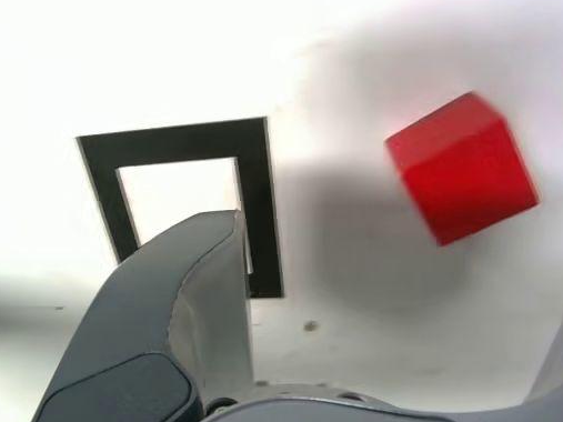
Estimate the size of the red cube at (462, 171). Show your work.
True size ≈ 5.4 cm
Edge pixels: (435, 111), (488, 226)
Apparent size = √((488 - 435)² + (226 - 111)²) = 127 px
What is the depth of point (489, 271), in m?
0.227
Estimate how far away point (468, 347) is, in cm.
25.6
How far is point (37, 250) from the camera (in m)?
0.263
